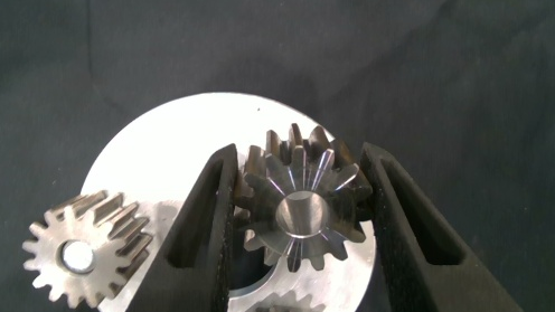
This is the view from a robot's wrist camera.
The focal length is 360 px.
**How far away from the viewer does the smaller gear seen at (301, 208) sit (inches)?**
around 4.1 inches

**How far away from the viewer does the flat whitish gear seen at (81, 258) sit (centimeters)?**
around 13.1 centimeters

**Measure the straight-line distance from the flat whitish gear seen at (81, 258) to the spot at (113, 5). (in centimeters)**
around 10.6 centimeters

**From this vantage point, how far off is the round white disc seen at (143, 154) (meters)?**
around 0.155 meters

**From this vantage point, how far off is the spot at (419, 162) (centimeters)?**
around 16.7 centimeters

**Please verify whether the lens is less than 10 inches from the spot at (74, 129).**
yes

